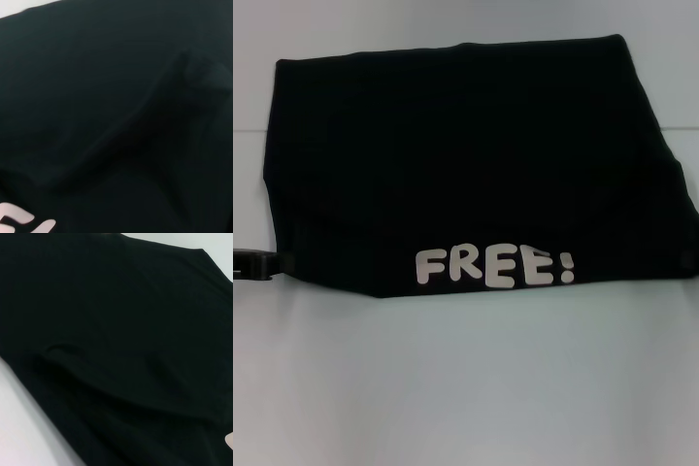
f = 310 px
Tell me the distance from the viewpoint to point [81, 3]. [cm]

roughly 50.9 cm

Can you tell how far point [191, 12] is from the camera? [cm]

roughly 38.6 cm

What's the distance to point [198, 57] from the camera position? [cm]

roughly 32.5 cm

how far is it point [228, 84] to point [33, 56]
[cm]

roughly 30.1 cm

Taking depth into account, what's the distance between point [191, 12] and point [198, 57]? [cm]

roughly 9.0 cm

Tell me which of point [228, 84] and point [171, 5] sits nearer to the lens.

point [228, 84]

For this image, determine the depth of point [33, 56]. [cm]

roughly 47.3 cm

